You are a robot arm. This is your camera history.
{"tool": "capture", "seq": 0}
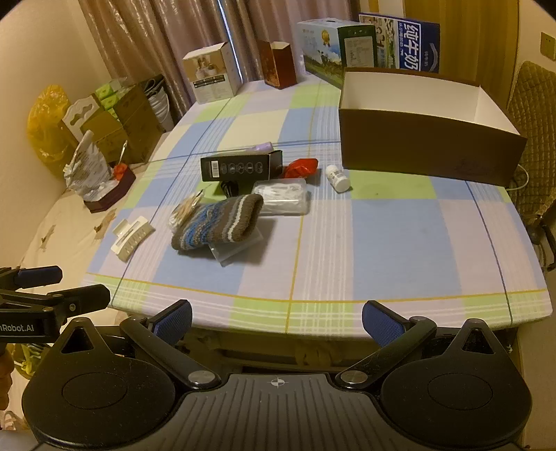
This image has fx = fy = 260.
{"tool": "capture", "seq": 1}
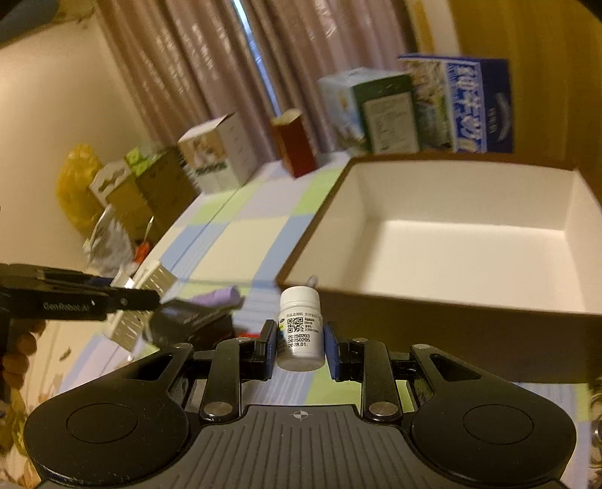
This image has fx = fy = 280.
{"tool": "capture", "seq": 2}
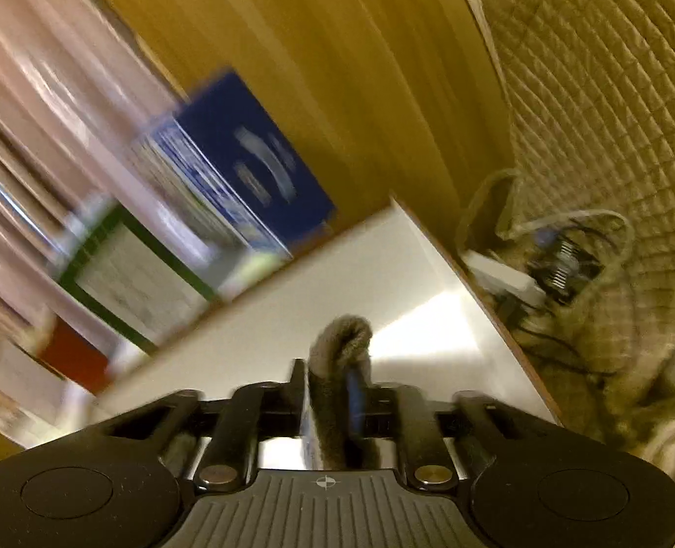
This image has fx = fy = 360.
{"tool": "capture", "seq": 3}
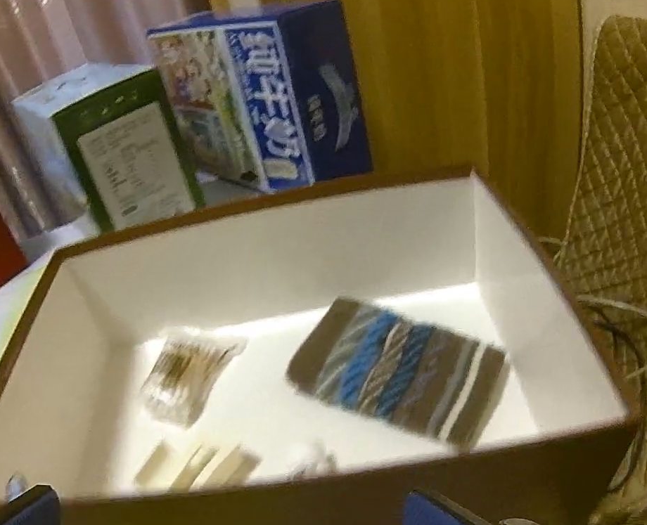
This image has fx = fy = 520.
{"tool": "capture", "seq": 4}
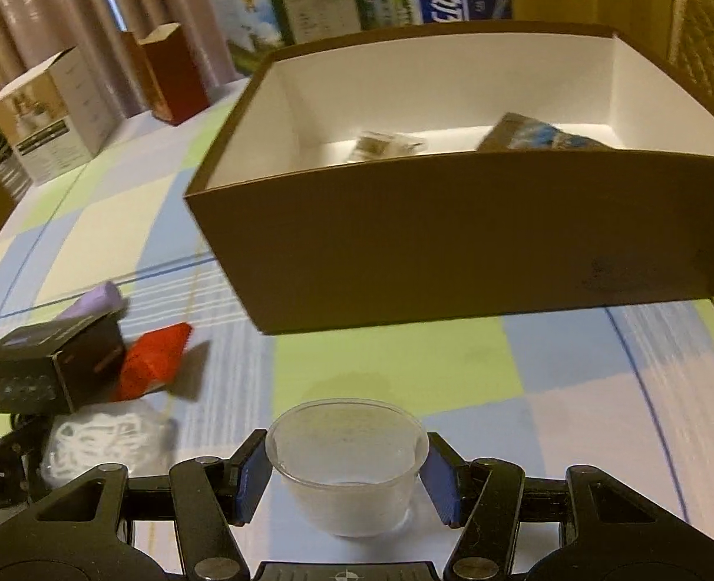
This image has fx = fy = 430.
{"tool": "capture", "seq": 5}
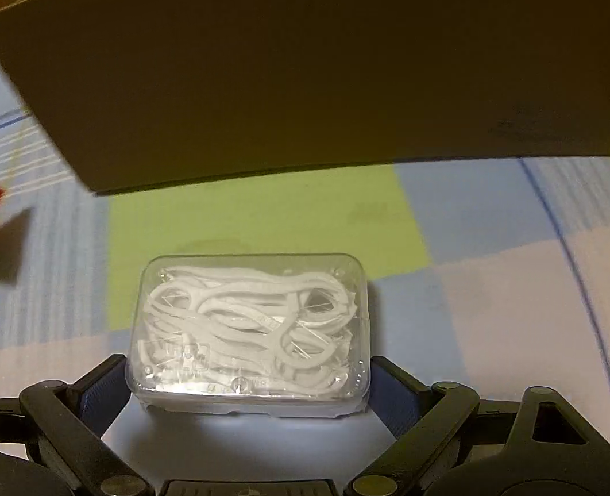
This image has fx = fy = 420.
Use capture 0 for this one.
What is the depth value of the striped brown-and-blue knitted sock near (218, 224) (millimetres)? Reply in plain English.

The depth of the striped brown-and-blue knitted sock near (218, 224) is 343 millimetres.

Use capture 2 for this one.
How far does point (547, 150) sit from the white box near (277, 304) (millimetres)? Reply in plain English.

The real-world distance between the white box near (277, 304) and point (547, 150) is approximately 538 millimetres.

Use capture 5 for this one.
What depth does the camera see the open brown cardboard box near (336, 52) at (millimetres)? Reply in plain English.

In camera coordinates, the open brown cardboard box near (336, 52) has a depth of 150 millimetres.

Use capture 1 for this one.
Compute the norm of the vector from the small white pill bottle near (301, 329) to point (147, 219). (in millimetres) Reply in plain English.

The distance of the small white pill bottle near (301, 329) from point (147, 219) is about 1345 millimetres.

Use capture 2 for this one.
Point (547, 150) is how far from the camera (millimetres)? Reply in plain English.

Relative to the camera, point (547, 150) sits at a depth of 530 millimetres.

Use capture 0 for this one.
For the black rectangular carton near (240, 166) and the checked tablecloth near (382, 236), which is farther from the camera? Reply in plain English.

Seen from the camera, of the black rectangular carton near (240, 166) and the checked tablecloth near (382, 236) the further one is the black rectangular carton.

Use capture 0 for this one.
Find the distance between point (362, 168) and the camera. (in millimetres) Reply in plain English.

From the lens, point (362, 168) is about 436 millimetres away.

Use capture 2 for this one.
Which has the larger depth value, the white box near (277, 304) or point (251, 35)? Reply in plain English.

Between point (251, 35) and the white box near (277, 304), the one that lies farther from the camera is point (251, 35).

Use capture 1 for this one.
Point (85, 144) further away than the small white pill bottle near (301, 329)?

yes

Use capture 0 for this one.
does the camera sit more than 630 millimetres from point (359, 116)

no

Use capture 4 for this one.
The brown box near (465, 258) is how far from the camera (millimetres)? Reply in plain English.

The brown box near (465, 258) sits 239 millimetres from the camera.

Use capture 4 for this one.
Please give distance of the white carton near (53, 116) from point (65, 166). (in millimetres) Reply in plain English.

Taking depth into account, the white carton near (53, 116) and point (65, 166) are 96 millimetres apart.

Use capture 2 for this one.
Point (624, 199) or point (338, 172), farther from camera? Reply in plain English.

Comparing point (338, 172) and point (624, 199), the more distant object is point (338, 172).

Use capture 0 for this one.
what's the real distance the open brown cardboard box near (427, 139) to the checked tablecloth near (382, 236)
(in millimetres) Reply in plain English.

In the real scene, the open brown cardboard box near (427, 139) and the checked tablecloth near (382, 236) are separated by 182 millimetres, point to point.

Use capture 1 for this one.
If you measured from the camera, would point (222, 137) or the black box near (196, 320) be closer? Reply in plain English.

Of point (222, 137) and the black box near (196, 320), nearest the camera position is the black box near (196, 320).

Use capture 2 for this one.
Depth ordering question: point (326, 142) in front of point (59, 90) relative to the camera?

yes

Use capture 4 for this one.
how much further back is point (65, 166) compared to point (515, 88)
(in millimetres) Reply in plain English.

With point (515, 88) set to zero depth, point (65, 166) sits at 212 millimetres.

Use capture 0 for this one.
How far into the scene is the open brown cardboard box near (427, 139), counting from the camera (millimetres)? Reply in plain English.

The distance from the camera to the open brown cardboard box near (427, 139) comes out to 343 millimetres.

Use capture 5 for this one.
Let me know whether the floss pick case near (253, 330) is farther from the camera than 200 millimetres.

no

